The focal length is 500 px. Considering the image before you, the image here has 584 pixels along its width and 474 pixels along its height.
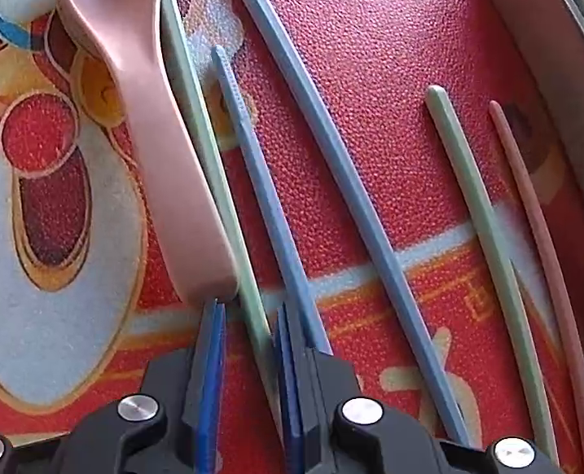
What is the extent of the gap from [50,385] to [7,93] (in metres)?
0.089

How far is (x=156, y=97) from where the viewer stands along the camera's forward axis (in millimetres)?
127

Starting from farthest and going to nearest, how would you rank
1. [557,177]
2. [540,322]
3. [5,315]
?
1. [557,177]
2. [540,322]
3. [5,315]

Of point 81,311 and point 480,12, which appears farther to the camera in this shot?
point 480,12

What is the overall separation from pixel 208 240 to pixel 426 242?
0.072 metres

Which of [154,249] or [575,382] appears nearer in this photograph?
[154,249]

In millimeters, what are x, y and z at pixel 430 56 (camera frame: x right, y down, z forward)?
(55, -69, 181)

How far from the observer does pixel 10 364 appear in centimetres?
11.4

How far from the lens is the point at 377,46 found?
17.5cm

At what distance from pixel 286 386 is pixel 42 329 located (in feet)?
0.226

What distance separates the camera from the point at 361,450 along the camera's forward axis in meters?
0.077

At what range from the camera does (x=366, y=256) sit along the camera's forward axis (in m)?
0.150

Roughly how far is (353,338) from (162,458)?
7.7 cm

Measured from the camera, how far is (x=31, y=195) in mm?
127

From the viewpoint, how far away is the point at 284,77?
6.26 inches

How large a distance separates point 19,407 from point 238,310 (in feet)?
0.213

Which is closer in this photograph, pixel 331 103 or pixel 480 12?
pixel 331 103

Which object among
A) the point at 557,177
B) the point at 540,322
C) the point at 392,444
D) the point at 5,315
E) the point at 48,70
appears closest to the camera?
the point at 392,444

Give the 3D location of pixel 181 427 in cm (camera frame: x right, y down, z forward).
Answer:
(-1.8, 3.3, 8.0)

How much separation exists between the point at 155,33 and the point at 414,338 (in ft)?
0.383

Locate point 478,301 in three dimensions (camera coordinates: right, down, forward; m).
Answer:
(0.061, 0.022, 0.156)

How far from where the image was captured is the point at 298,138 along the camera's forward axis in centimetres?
15.5

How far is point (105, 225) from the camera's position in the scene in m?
0.131
